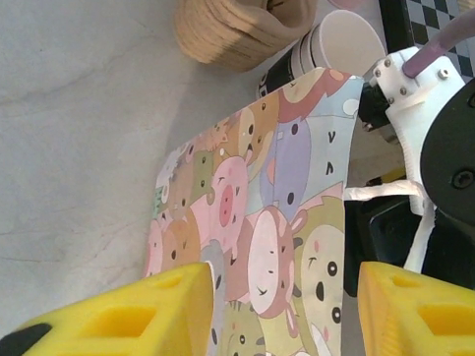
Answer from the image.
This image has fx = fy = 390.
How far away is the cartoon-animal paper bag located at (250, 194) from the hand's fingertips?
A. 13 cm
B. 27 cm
A

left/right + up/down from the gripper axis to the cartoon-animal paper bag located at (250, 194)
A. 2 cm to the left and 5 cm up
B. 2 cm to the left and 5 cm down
B

